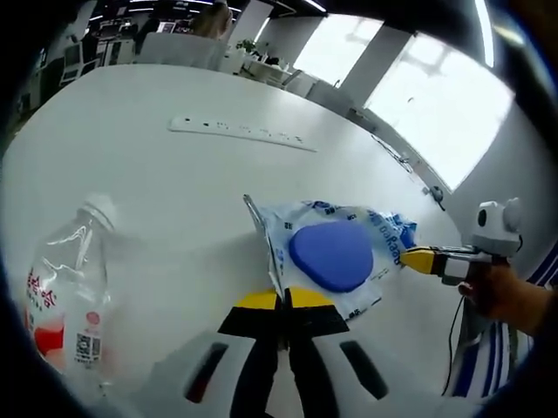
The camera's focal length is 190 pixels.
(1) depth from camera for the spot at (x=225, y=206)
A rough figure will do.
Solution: 7 inches
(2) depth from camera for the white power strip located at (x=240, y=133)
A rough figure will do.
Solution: 11 inches
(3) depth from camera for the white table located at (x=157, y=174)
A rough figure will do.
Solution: 6 inches
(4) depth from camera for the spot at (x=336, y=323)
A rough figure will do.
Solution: 3 inches
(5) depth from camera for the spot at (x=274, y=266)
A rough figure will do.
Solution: 5 inches
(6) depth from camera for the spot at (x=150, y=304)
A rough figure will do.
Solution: 3 inches
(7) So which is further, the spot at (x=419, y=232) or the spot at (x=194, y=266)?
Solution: the spot at (x=419, y=232)
